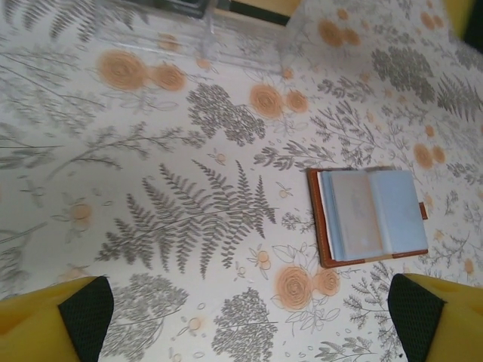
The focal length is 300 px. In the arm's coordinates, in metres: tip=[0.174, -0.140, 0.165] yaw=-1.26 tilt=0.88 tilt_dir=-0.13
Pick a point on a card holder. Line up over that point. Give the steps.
Card holder: pixel (327, 262)
Spot straight below the gripper: (158, 284)
Gap right in the picture ≈ 0.163 m
Gap up in the picture ≈ 0.018 m
Picture right, in the arm's axes = (cos(yaw), sin(yaw)) = (cos(-1.26), sin(-1.26)) = (0.306, -0.952)
Picture up, in the arm's axes = (-sin(yaw), cos(yaw)) = (0.952, 0.306)
Move = gap right × picture right + gap up × picture up = 0.163 × (0.306, -0.952) + 0.018 × (0.952, 0.306) = (0.067, -0.150) m
Goal = tip + move = (0.174, -0.140) + (0.067, -0.150) = (0.241, -0.290) m
Length of the move = √(0.067² + (-0.150)²) = 0.164 m
Lined up before moving (within 0.02 m)? 0.164 ≥ 0.02, so no
